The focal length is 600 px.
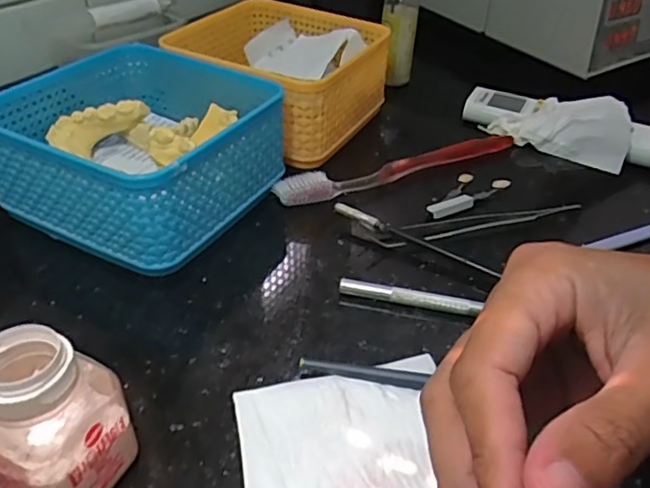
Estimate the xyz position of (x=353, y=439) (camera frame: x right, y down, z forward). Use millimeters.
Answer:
(12, 80, 246)

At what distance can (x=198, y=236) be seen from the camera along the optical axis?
0.333 meters

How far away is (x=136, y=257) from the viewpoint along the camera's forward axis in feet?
1.041

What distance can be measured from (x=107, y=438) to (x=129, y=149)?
23.2 centimetres

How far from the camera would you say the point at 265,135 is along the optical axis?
358 millimetres

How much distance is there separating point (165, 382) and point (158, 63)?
232 millimetres

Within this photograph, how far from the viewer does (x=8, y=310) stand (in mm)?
301

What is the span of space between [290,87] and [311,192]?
0.068 meters

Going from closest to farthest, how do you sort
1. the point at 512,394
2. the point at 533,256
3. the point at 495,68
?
the point at 512,394 < the point at 533,256 < the point at 495,68

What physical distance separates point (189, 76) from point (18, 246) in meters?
0.150

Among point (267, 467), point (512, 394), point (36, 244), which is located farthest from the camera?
point (36, 244)

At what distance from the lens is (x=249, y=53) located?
464 millimetres

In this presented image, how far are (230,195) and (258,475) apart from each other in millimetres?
166

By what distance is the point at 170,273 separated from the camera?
1.071 ft

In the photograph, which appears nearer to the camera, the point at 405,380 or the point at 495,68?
the point at 405,380

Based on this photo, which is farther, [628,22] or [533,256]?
[628,22]

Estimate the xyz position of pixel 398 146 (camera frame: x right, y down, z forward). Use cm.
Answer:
(7.8, -10.3, 62.5)

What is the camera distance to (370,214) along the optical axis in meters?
0.355

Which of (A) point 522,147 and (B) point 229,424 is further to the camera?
(A) point 522,147

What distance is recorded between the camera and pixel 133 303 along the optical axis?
31.2 centimetres

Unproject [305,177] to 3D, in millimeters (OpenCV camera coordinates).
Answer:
(-12, -43, 384)

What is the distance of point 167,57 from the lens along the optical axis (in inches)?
15.82
